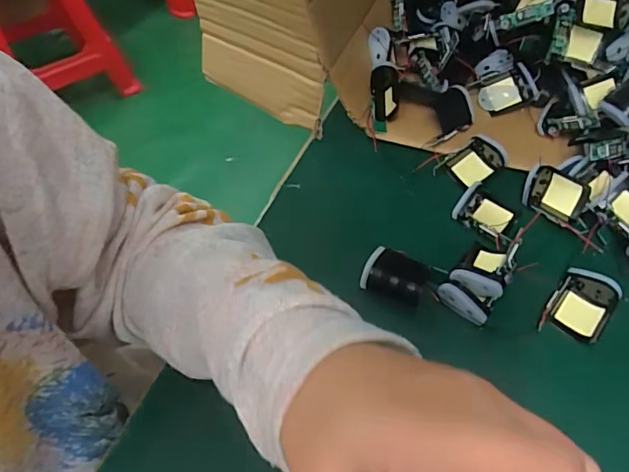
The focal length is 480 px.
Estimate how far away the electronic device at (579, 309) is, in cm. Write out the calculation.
Edges: (537, 330), (620, 285)
True size ≈ 6.2 cm
Size in the image = √((620 - 537)² + (330 - 285)²) = 94 px
Depth = focal length · true size / size in the image = 480 · 6.2 / 94 = 31.7 cm
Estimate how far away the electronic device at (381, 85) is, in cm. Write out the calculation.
Edges: (381, 27), (385, 132)
True size ≈ 9.3 cm
Size in the image = √((385 - 381)² + (132 - 27)²) = 105 px
Depth = focal length · true size / size in the image = 480 · 9.3 / 105 = 42.5 cm
